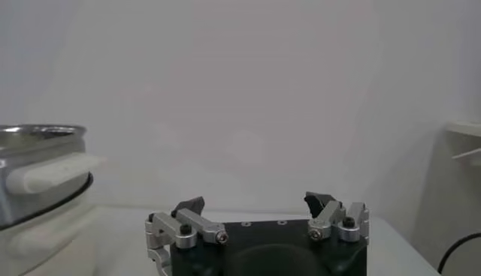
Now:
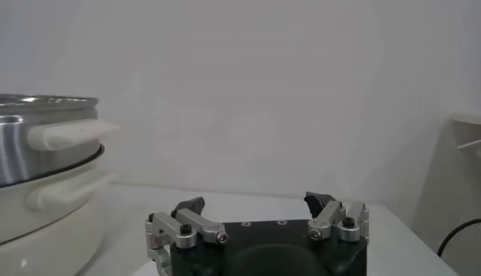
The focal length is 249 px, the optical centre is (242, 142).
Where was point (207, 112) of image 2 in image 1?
[200, 131]
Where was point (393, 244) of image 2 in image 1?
[392, 263]
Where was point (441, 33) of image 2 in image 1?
[430, 45]
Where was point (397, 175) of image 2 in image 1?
[393, 188]
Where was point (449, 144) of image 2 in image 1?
[444, 155]
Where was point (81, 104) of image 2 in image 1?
[66, 139]
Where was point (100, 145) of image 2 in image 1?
[88, 176]
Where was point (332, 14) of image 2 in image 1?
[321, 30]
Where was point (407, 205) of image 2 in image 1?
[405, 217]
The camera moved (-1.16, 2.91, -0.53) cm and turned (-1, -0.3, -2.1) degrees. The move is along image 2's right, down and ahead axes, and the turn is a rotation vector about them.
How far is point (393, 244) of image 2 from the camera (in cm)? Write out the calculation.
Same point in image 1: (392, 263)
Lens distortion: small
With the camera's turn undone = (392, 263) rotated by (1, 0.3, 2.1) degrees = (388, 263)
Parallax in y = 263 - 244 = 19 px
Pixels from centre = 263 - 142 = 121 px
Depth = (focal length · move down - pixels from centre · move ahead) / parallax = (249 · 2.91 - 121 · (-0.53)) / 19 = (724.59 - (-64.13)) / 19 = 788.72 / 19 = 41.5 cm
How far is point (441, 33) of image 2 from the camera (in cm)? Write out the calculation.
Same point in image 1: (430, 45)
Lens distortion: small
With the camera's turn undone = (430, 45) rotated by (1, 0.3, 2.1) degrees = (437, 47)
Parallax in y = 47 - 33 = 14 px
Pixels from centre = 47 - 142 = -95 px
Depth = (focal length · move down - pixels from centre · move ahead) / parallax = (249 · 2.91 - (-95) · (-0.53)) / 14 = (724.59 - 50.35) / 14 = 674.24 / 14 = 48.2 cm
